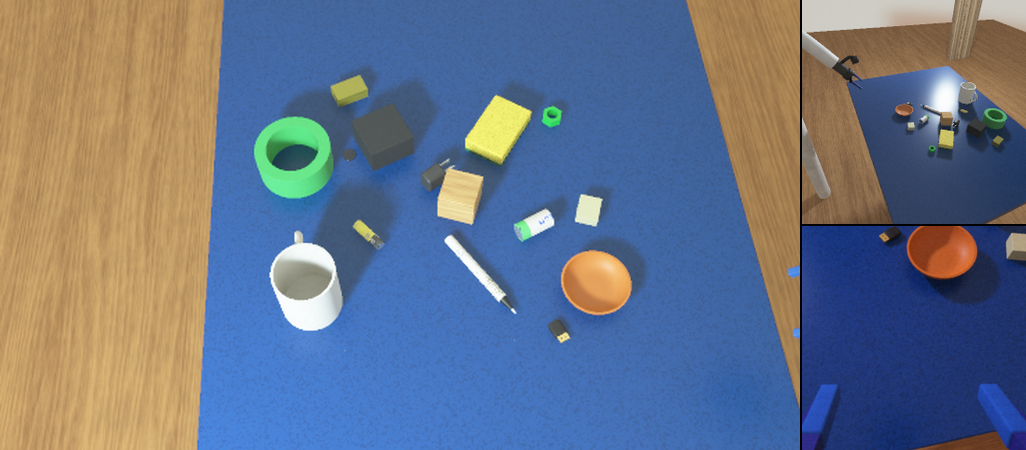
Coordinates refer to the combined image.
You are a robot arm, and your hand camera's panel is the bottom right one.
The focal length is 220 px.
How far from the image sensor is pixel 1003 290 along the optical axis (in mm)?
316

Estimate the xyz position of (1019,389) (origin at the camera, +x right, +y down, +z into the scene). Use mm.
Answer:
(120, 60, 271)

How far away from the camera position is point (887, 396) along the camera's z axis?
254 millimetres

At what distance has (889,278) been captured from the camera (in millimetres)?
308

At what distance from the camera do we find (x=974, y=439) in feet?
3.391

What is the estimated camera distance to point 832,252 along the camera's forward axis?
31.6cm

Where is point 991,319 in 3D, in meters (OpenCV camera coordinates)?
(0.098, -0.024, 0.299)

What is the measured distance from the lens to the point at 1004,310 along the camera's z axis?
12.02 inches

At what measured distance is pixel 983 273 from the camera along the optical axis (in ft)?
1.060

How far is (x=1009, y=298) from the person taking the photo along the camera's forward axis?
1.024ft
